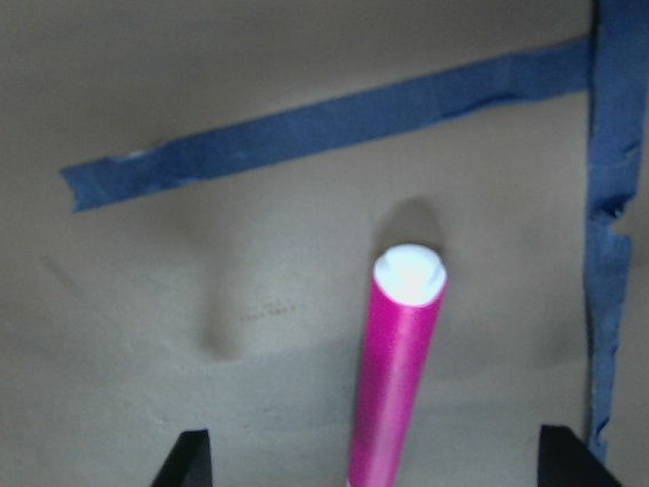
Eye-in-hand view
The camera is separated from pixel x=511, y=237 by 11.5 cm.
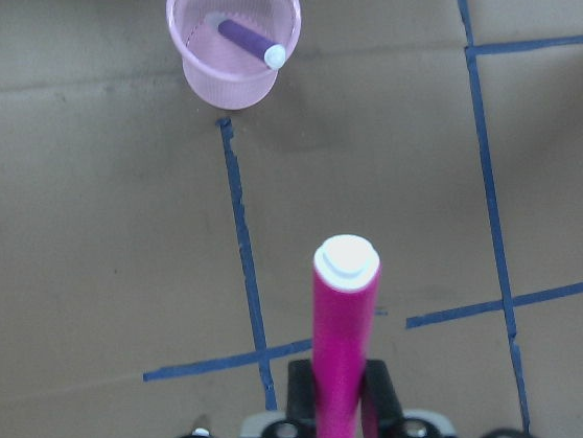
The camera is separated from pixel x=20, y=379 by 39.9 cm.
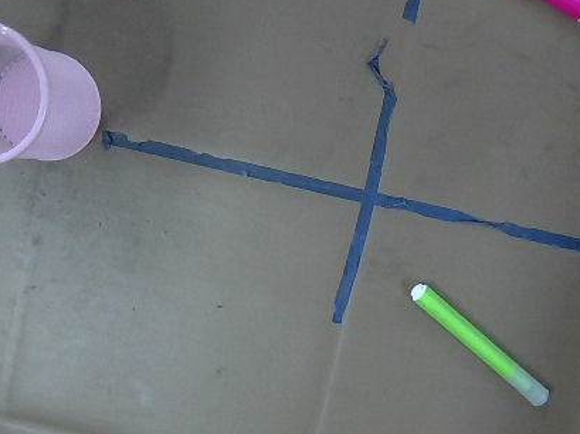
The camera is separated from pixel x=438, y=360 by 50.4 cm.
